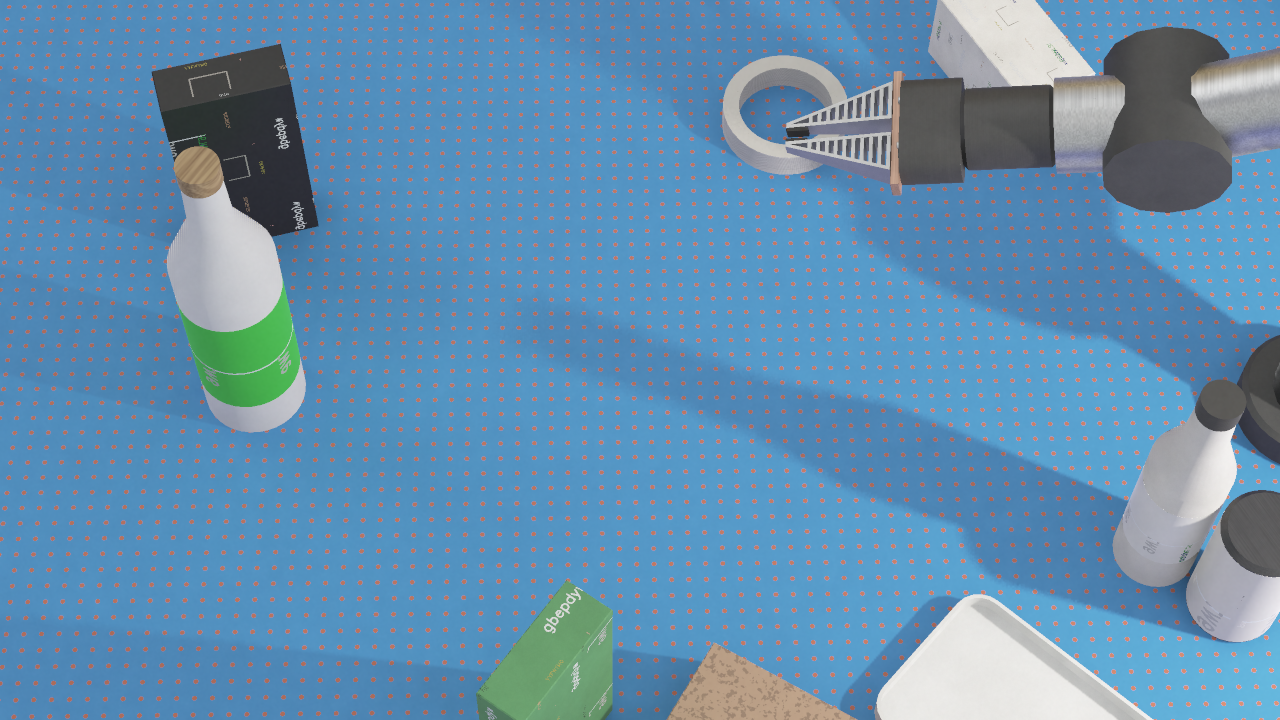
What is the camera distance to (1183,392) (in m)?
1.826

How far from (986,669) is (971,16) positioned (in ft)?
1.764

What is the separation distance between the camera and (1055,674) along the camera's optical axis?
5.598 feet

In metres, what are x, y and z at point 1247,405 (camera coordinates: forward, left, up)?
(1.785, -0.456, -0.034)

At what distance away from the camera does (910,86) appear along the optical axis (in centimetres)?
155.6

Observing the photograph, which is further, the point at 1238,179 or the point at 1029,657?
the point at 1238,179

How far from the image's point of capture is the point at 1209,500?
5.330 ft

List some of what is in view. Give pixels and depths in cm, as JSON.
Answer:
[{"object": "box", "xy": [243, 132], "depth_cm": 176.0}]

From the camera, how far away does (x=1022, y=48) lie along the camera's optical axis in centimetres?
189.5

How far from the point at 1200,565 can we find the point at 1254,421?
14.5 cm

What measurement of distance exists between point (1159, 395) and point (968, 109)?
398 millimetres

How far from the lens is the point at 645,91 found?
196.1cm

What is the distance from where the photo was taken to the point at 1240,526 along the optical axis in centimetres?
163.4

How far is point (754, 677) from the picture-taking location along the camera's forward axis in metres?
1.665

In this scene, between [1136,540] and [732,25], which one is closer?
[1136,540]

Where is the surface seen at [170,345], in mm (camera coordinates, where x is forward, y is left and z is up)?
(1836, 362, 11)

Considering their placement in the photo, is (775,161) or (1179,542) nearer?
(1179,542)

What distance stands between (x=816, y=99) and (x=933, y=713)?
0.541 meters
